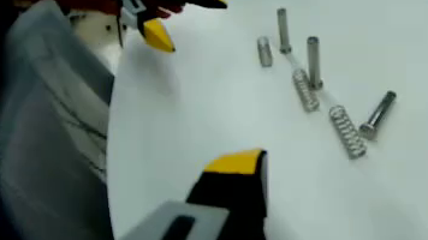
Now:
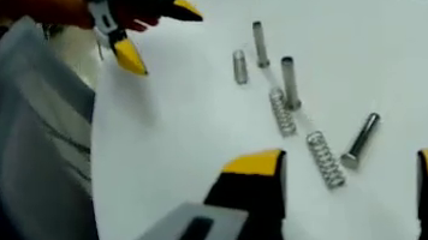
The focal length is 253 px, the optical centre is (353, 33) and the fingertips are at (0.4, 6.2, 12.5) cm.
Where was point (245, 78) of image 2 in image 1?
[270, 62]
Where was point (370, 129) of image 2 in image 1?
[388, 104]
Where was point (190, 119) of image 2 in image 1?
[214, 96]
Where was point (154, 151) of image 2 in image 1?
[173, 126]
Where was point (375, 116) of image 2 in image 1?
[391, 94]
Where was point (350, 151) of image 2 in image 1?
[369, 123]
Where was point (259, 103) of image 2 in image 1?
[282, 84]
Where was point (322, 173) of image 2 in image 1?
[344, 144]
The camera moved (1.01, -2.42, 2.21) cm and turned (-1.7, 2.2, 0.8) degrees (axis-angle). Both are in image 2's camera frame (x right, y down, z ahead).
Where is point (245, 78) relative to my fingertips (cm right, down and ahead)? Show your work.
Same point in image 1: (270, 62)
Lens distortion: too large to triangulate
Depth ~ 26.7 cm
Right of the camera ~ -12.2 cm
Down from the camera ~ 5.2 cm
From the fingertips = (right, down, depth) - fingertips = (-12.2, 5.2, 26.7) - (0.4, 6.2, 12.5) = (-12.6, -1.0, 14.2) cm
Would closing now pinch that exact spot? no
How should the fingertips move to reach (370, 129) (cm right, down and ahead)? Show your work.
Same point in image 1: (388, 104)
Lens distortion: small
Without the rotation = (388, 104) rotated by (1.7, -2.2, -0.8) degrees = (379, 95)
Shift in y = 95 - 129 = -34 px
Pixels from centre = 95 - 33 = 62 px
Depth = (focal length * move down - pixels from centre * move ahead) / shift = (253 * (-2.42) - 62 * 2.21) / (-34) = (-612.26 - 137.02) / (-34) = -749.28 / (-34) = 22.0 cm
Right of the camera ~ 1.6 cm
Down from the camera ~ 8.8 cm
From the fingertips = (right, down, depth) - fingertips = (1.6, 8.8, 22.0) - (0.4, 6.2, 12.5) = (1.2, 2.6, 9.5) cm
Would closing now pinch that exact spot? no
